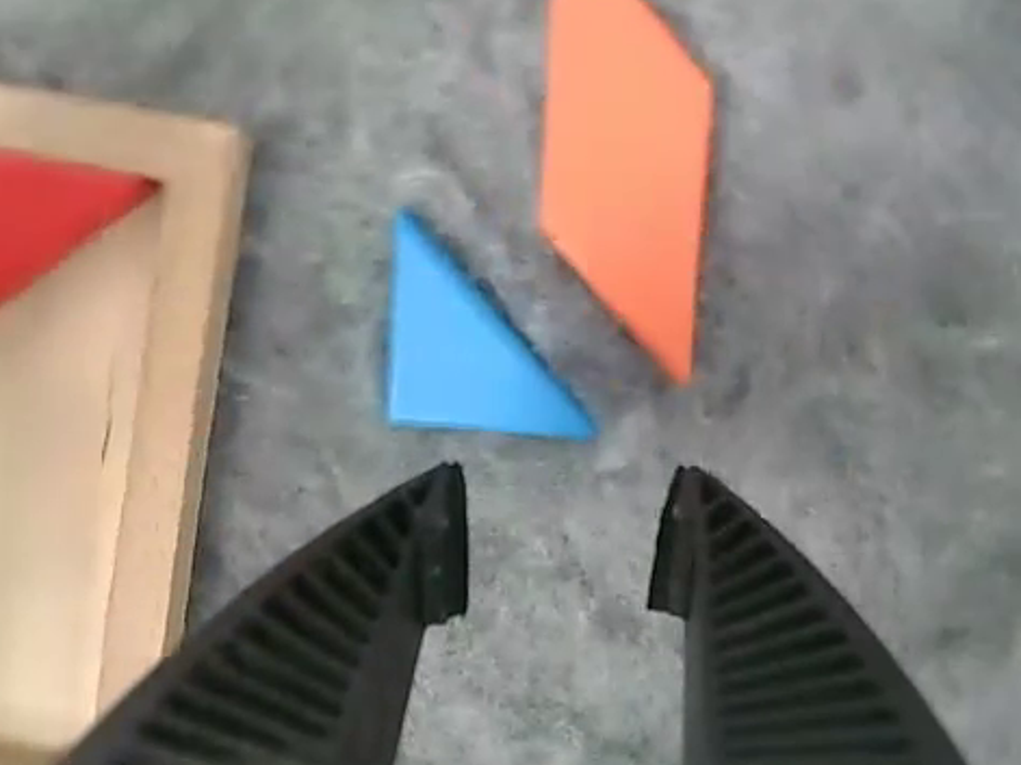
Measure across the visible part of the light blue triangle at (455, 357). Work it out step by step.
True size ≈ 2.5 cm
Opposite edges: (386, 415), (506, 315)
Apparent size = √((506 - 386)² + (415 - 315)²) = 156 px
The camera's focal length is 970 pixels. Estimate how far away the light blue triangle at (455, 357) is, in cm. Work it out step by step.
Depth = focal length × true size / apparent size = 970 × 2.5 / 156 = 15.5 cm
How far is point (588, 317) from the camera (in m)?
0.16
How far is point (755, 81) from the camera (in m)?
0.16
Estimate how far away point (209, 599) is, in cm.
16.7
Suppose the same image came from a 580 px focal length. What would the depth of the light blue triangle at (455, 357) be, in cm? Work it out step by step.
Depth = focal length × true size / apparent size = 580 × 2.5 / 156 = 9.3 cm
